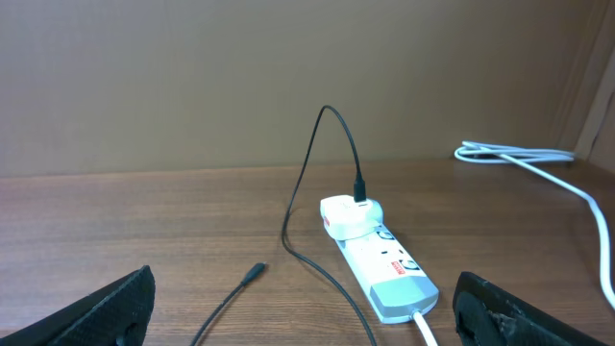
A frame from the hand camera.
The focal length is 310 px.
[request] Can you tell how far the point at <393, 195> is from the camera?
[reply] 507 mm
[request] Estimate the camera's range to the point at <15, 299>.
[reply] 340 mm
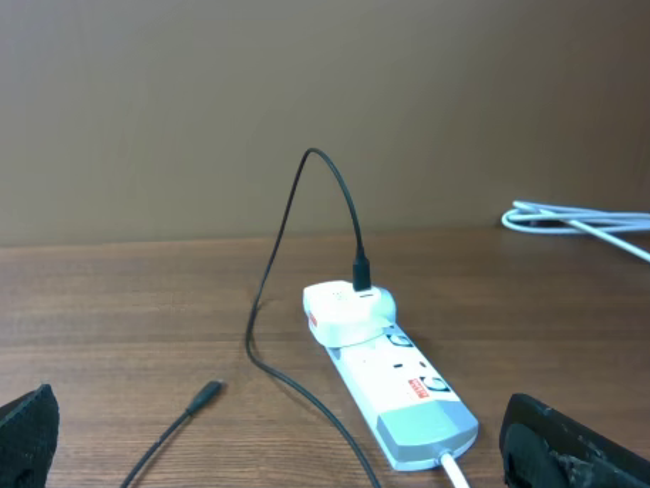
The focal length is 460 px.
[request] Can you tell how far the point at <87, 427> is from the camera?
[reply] 320 mm
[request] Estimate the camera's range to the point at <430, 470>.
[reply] 298 mm
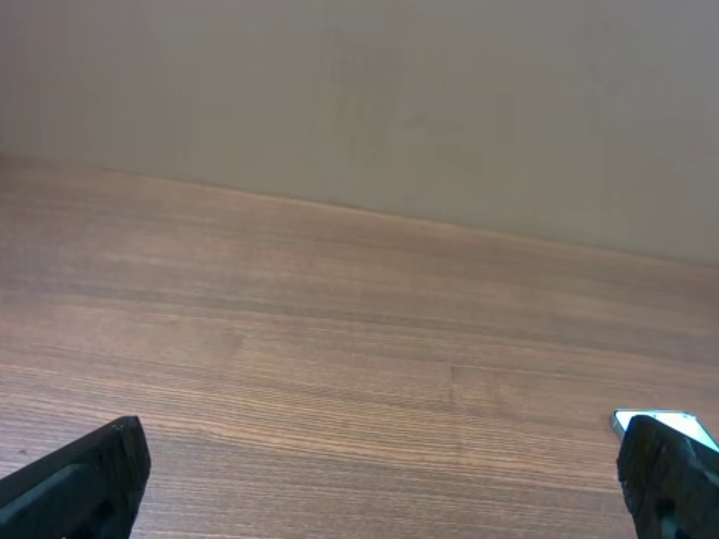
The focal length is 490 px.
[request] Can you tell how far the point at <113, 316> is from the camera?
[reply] 380 mm
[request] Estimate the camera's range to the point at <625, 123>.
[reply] 551 mm
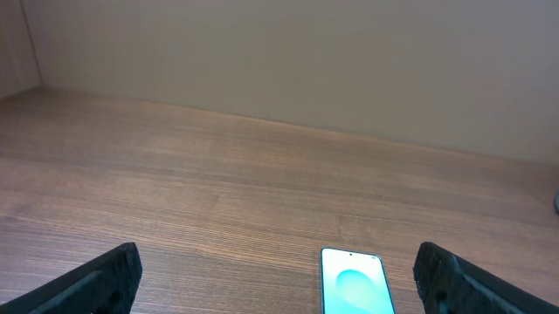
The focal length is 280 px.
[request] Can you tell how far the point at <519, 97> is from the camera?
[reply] 569 mm
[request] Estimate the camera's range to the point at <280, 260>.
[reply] 304 mm
